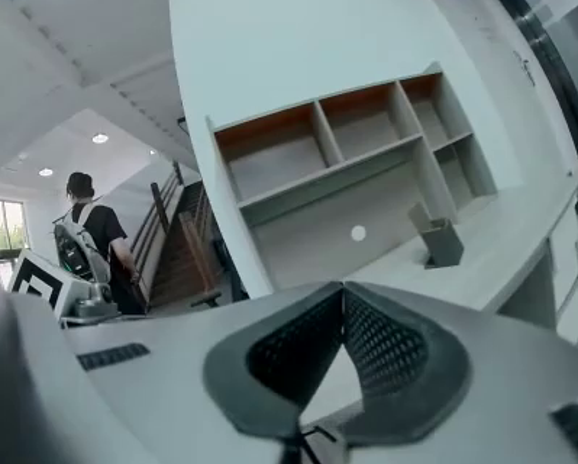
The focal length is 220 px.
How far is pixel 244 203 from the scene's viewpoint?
0.57 metres

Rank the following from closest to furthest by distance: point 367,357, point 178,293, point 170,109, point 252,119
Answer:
point 367,357 → point 252,119 → point 170,109 → point 178,293

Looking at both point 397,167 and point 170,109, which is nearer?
point 397,167

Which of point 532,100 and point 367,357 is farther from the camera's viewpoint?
point 532,100

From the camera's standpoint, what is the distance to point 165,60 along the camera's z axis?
5.688ft

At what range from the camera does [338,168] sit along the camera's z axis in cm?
56.9

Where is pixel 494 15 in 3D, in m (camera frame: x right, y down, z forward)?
(1.526, -1.610, 0.649)

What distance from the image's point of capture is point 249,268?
2.332 ft

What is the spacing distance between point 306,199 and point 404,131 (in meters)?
0.43

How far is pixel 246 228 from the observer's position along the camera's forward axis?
57.7 centimetres

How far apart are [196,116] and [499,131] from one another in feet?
4.52

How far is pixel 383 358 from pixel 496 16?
2.31 metres

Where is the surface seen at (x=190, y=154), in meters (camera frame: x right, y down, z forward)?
(-2.018, -1.440, 4.172)

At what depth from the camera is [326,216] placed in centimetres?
70.7

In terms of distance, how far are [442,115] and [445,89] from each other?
0.383 ft

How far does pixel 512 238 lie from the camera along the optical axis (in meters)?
0.35

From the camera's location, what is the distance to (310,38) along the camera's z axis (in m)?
0.63

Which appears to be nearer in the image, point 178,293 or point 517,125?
point 517,125

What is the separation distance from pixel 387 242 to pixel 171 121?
341.2 centimetres

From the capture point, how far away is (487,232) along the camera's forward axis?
442mm

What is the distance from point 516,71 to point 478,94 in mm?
709

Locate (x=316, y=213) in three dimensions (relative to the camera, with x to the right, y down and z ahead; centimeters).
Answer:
(8.7, -5.7, 70.5)

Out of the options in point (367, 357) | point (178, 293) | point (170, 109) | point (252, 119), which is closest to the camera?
point (367, 357)
